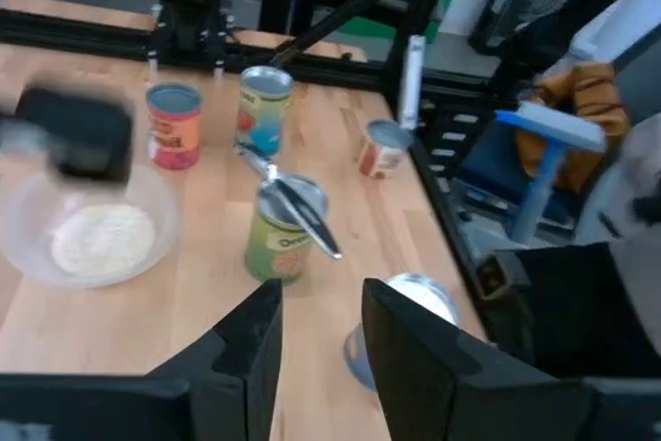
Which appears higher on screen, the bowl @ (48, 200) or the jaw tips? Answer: In the photo, the bowl @ (48, 200) appears higher than the jaw tips.
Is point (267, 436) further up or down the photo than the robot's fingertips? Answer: Point (267, 436) is further down in the photo.
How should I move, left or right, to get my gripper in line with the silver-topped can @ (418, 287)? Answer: Horizontally, the silver-topped can @ (418, 287) is offset from the gripper to the right.
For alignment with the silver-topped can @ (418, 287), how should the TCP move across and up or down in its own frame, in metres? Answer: The sideways and vertical offset from the gripper's axis to the silver-topped can @ (418, 287) is 0.101 metres to the right and 0.107 metres down.
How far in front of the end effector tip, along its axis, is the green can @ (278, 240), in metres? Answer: The fingertips would draw level with the green can @ (278, 240) after a forward move of 0.240 metres.
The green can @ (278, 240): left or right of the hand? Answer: The lateral correction needed for the green can @ (278, 240) is to the left.
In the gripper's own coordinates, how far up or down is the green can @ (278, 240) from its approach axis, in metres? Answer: For the arm to point straight at the green can @ (278, 240), its up/down shift in the gripper frame is 0.082 metres down.
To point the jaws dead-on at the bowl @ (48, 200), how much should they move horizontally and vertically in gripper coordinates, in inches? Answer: To line the gripper up with the bowl @ (48, 200) in its own frame, it should move 9.7 inches to the left and 2.2 inches down.
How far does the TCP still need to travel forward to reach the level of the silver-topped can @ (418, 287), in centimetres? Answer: Moving straight along its axis, the tool tip reaches the level of the silver-topped can @ (418, 287) after 19.7 centimetres.
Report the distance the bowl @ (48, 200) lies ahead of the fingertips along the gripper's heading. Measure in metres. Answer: Along the tool axis, the bowl @ (48, 200) sits beyond the tool tip by 0.282 metres.
